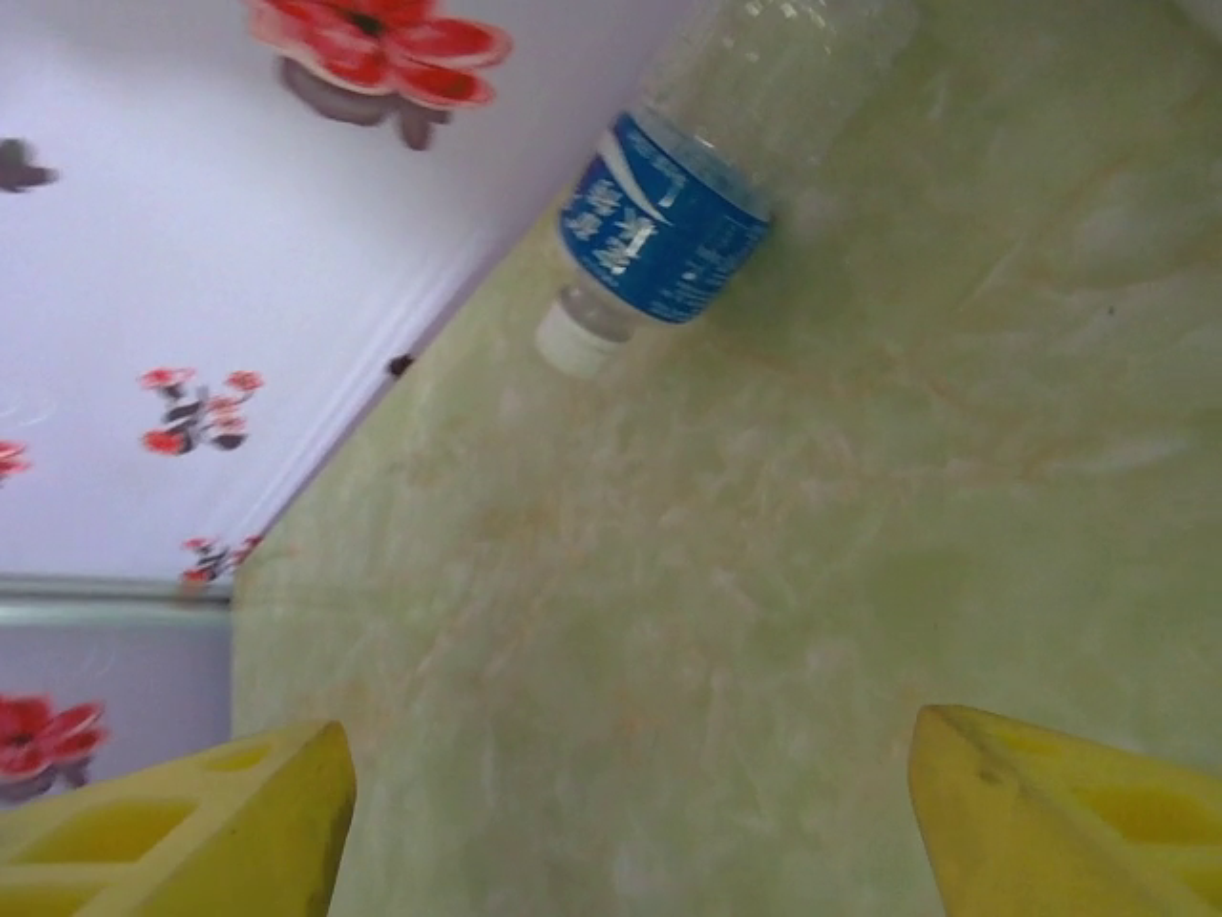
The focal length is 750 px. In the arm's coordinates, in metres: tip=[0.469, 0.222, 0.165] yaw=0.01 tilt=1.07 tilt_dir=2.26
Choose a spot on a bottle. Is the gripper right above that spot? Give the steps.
Bottle: pixel (739, 115)
Spot straight below the gripper: (1061, 715)
Error right in the image ≈ -0.042 m
Error up in the image ≈ 0.181 m
Image right, in the arm's axes = (cos(yaw), sin(yaw)) = (cos(0.01), sin(0.01)) = (1.000, 0.010)
Image up, in the arm's axes = (-sin(yaw), cos(yaw)) = (-0.010, 1.000)
Move = error right * image right + error up * image up = -0.042 * (1.000, 0.010) + 0.181 * (-0.010, 1.000) = (-0.044, 0.181) m
Target = tip + move = (0.469, 0.222) + (-0.044, 0.181) = (0.425, 0.403) m
Length of the move = sqrt((-0.044)^2 + 0.181^2) = 0.186 m
Lined up (within 0.02 m)? 0.186 >= 0.02, so no
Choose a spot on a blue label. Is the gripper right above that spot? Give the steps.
Blue label: pixel (659, 220)
Spot straight below the gripper: (1061, 715)
Error right in the image ≈ -0.068 m
Error up in the image ≈ 0.150 m
Image right, in the arm's axes = (cos(yaw), sin(yaw)) = (cos(0.01), sin(0.01)) = (1.000, 0.010)
Image up, in the arm's axes = (-sin(yaw), cos(yaw)) = (-0.010, 1.000)
Move = error right * image right + error up * image up = -0.068 * (1.000, 0.010) + 0.150 * (-0.010, 1.000) = (-0.070, 0.149) m
Target = tip + move = (0.469, 0.222) + (-0.070, 0.149) = (0.399, 0.371) m
Length of the move = sqrt((-0.070)^2 + 0.149^2) = 0.165 m
Lined up (within 0.02 m)? 0.165 >= 0.02, so no
